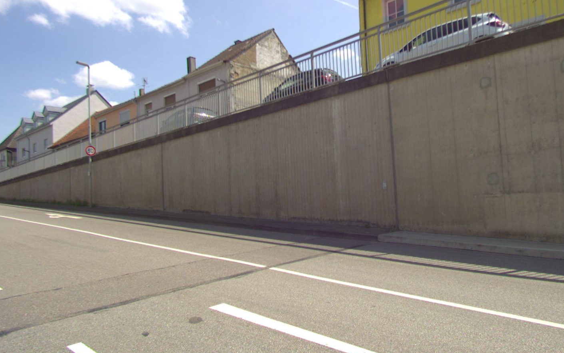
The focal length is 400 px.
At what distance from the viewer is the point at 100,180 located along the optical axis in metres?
23.7

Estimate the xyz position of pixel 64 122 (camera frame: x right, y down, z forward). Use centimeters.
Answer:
(-2698, -644, 5140)

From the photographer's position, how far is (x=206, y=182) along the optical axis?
641 inches

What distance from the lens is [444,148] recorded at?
9.41 meters

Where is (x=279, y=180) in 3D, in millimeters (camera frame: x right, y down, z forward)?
(-71, 132, 13368)

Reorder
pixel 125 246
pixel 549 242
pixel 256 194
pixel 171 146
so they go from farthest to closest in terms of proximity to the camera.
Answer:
pixel 171 146 → pixel 256 194 → pixel 125 246 → pixel 549 242

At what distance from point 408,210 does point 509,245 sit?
2.85 metres

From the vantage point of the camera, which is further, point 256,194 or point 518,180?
point 256,194

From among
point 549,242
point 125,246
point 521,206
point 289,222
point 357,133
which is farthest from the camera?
point 289,222

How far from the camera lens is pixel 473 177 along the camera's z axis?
8912 millimetres

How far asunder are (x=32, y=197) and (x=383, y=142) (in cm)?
3207

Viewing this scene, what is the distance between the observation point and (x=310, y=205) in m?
12.4

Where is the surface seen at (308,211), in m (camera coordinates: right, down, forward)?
(0.85, 1.05, 12.39)

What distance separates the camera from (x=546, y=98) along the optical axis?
7947mm

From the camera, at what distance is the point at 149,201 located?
19550mm

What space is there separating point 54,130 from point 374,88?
50.0m

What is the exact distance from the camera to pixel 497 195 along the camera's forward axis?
8582 millimetres

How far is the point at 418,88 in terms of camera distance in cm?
990

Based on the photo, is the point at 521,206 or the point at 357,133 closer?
the point at 521,206

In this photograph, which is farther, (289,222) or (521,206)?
(289,222)

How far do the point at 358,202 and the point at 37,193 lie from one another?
29.8m

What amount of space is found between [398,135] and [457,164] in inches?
67.3

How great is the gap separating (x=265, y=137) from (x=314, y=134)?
2229 millimetres
